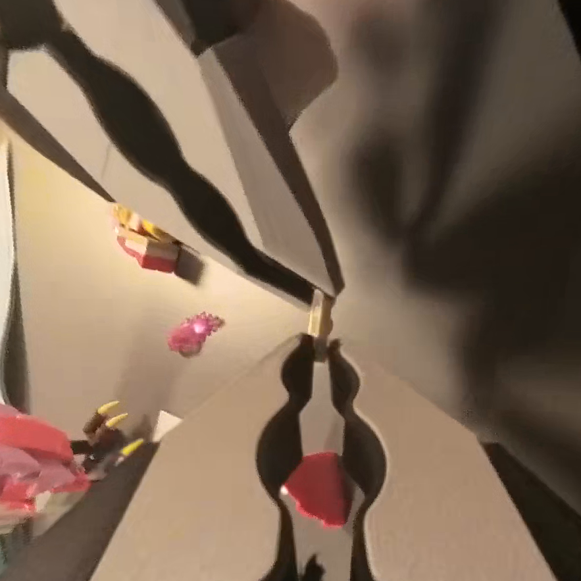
> Could you check which is nearer to the camera, the spot at (x=562, y=208) or the spot at (x=333, y=470)? Answer in a sentence.
Looking at the spot at (x=562, y=208) and the spot at (x=333, y=470), what sits nearer the lens is the spot at (x=562, y=208).
> What's the range from the camera to the small cream plate at (x=318, y=322)? No need to be exact. Answer in a sentence.
The range from the camera to the small cream plate at (x=318, y=322) is 15 cm.
> Checking: how far is the grey table at (x=449, y=204) from my camera right now? No need to be exact. Answer in a sentence.
Along the camera's viewing axis, the grey table at (x=449, y=204) is 17 cm out.
> What's the camera's distance to the spot at (x=211, y=566)? No need to be exact. Answer in a sentence.
Relative to the camera, the spot at (x=211, y=566) sits at a depth of 7 cm.
> How far does the small cream plate at (x=318, y=322) sit from the grey table at (x=449, y=204)? No need to be exact. Answer in a sentence.
The segment joining the grey table at (x=449, y=204) and the small cream plate at (x=318, y=322) has a length of 6 cm.
> Can you see whether the spot at (x=514, y=140) or the spot at (x=247, y=331) is farther from the camera? Answer in a sentence.
Between the spot at (x=514, y=140) and the spot at (x=247, y=331), the greater distance from the camera belongs to the spot at (x=247, y=331).
